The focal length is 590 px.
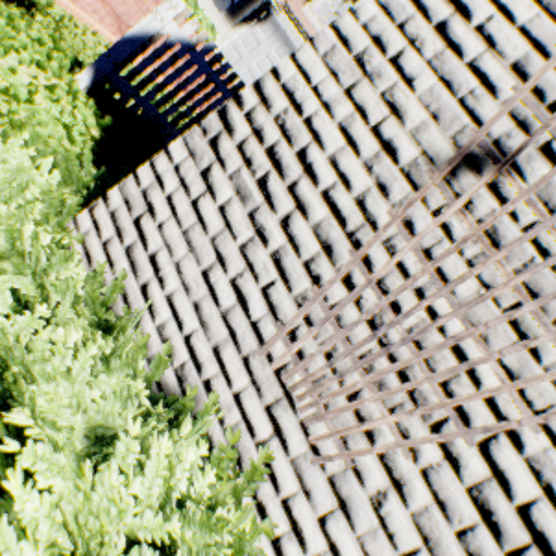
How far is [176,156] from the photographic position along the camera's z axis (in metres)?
3.24

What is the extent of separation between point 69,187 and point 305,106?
1.68 m

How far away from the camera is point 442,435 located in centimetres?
240

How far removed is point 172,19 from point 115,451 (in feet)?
17.6

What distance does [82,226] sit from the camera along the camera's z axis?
11.0ft

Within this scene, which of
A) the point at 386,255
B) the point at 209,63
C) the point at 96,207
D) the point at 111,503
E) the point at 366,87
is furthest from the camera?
the point at 209,63

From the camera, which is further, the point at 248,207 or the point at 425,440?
the point at 248,207

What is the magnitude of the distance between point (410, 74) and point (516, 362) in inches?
54.2

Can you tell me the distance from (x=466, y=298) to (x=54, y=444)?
1.72 m

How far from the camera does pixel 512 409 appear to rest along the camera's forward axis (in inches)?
93.3

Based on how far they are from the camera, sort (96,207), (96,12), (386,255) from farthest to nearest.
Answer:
(96,12), (96,207), (386,255)

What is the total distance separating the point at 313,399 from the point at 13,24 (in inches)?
226

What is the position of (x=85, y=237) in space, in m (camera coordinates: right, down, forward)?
(-1.13, -0.23, 3.32)

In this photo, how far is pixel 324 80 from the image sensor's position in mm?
3034

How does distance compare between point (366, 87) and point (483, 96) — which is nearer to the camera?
point (483, 96)

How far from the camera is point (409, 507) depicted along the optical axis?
7.84 feet

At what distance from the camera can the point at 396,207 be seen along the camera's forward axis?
273 centimetres

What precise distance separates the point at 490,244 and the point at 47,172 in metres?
2.64

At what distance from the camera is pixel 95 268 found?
10.6ft

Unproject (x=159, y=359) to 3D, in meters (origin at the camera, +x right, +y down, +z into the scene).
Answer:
(-0.57, 0.39, 2.76)

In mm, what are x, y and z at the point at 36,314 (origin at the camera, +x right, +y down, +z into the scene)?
(-1010, 155, 2332)

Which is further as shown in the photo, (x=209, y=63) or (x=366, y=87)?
(x=209, y=63)

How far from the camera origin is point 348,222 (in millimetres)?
2794
